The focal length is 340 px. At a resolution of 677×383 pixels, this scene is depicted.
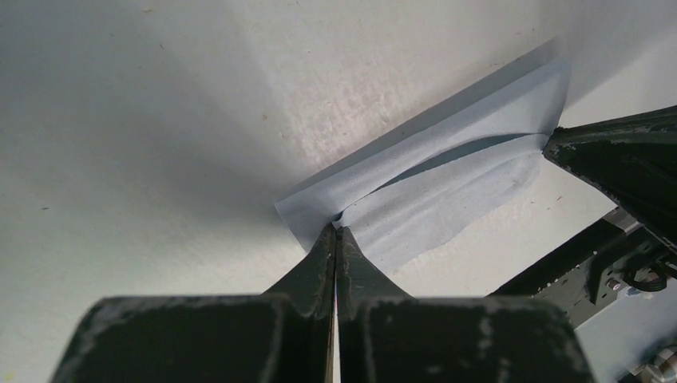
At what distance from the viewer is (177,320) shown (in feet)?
0.10

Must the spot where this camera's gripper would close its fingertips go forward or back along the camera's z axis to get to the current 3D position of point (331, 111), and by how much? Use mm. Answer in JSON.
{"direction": "back", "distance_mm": 25}

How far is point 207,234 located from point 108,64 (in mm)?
65

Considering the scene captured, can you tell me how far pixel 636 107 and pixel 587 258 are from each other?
0.441ft

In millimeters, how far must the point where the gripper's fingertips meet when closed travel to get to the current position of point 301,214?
19

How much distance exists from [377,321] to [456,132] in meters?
0.13

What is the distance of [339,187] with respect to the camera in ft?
0.46

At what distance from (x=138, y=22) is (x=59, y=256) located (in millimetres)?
81

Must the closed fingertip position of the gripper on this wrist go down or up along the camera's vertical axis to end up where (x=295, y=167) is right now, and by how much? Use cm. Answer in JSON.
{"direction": "up", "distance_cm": 2.7}

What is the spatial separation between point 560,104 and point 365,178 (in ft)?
0.34

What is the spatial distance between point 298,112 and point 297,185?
3.0cm

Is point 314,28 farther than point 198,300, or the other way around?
point 314,28

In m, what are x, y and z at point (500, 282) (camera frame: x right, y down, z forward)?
(0.116, 0.065, 0.246)

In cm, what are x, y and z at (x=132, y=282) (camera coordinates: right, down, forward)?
(-7.9, 3.4, 12.8)

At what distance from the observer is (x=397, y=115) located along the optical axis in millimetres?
136

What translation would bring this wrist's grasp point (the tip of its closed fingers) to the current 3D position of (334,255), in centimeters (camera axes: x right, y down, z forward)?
(0.0, 0.3, -3.9)

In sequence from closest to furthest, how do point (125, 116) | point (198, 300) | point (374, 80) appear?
point (198, 300) < point (125, 116) < point (374, 80)

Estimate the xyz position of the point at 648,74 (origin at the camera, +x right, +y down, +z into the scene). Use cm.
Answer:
(16.9, -6.5, 18.7)

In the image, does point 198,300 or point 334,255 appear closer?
point 198,300

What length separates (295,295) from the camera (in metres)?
0.08

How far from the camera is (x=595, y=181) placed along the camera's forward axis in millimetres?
154

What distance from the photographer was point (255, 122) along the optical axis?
0.12 m

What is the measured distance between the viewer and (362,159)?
0.14m

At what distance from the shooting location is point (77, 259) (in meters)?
0.12

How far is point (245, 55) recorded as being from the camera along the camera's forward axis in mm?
103

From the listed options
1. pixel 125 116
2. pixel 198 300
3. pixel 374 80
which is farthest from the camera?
pixel 374 80

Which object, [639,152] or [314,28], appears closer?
[314,28]
